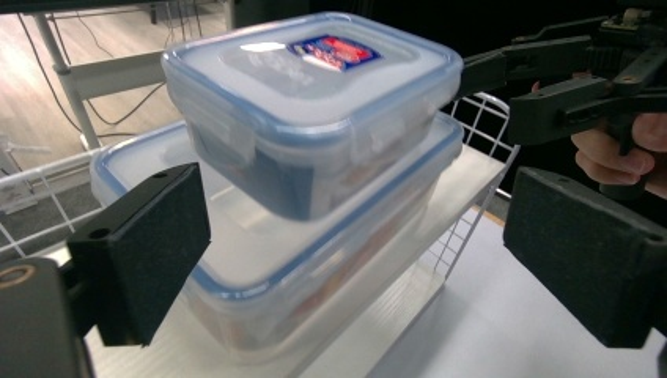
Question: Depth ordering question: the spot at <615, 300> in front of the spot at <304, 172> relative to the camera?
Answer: Yep

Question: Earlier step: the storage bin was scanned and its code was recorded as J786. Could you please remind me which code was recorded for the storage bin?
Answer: J786

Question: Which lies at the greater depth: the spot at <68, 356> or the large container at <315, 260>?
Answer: The large container at <315, 260>, by depth.

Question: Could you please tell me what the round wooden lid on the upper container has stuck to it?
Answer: The upper container's lid is actually rectangular and plastic, and it has a label stuck to it.

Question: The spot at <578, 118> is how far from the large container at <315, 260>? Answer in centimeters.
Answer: About 13.9 centimetres, straight-line.

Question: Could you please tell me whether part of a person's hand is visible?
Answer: Yes, on the right side.

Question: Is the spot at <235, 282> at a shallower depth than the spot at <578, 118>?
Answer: Yep

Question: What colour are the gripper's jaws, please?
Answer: Black

